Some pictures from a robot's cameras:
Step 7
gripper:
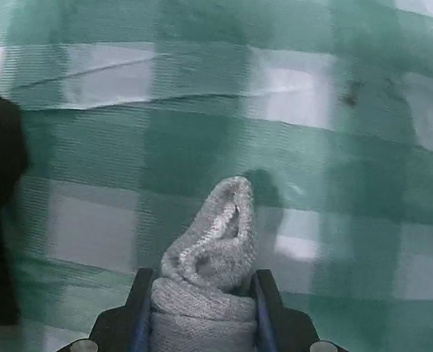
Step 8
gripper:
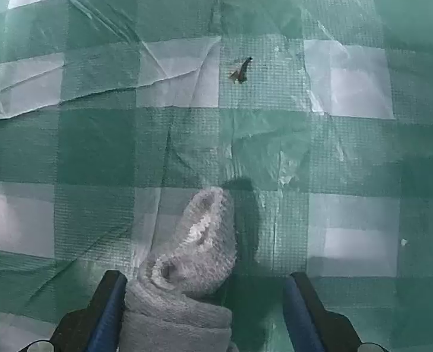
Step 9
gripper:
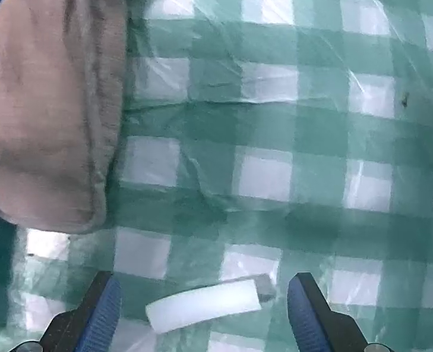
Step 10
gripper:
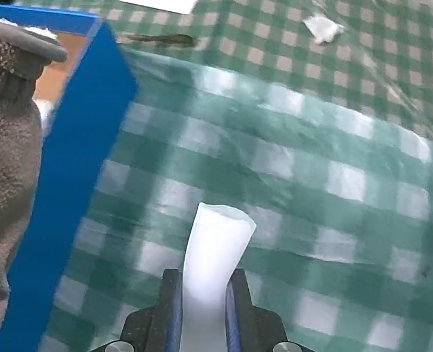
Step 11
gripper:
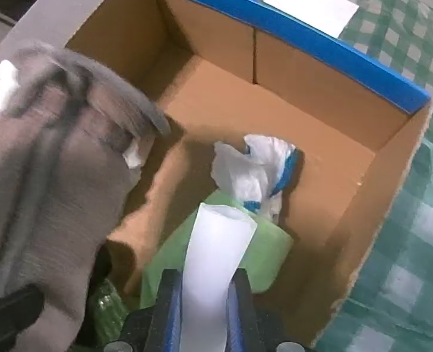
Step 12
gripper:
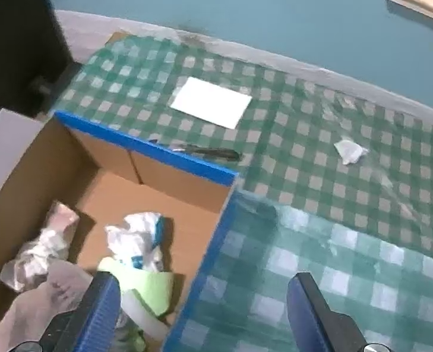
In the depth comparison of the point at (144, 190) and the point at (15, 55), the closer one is the point at (144, 190).
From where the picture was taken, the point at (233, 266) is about 417 mm away.
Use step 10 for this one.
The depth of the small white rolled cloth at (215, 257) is 108 mm.
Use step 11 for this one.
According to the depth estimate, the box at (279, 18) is 217 mm from the camera.
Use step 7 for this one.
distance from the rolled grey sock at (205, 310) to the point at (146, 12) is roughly 110 mm
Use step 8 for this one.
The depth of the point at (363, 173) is 128 mm.
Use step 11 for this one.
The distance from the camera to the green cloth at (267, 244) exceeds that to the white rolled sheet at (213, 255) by 140 mm.
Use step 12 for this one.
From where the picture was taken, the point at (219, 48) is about 1025 mm away.
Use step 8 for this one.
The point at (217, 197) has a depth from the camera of 123 mm.
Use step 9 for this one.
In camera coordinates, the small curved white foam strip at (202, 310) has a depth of 209 mm.
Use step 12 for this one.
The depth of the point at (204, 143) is 917 mm.
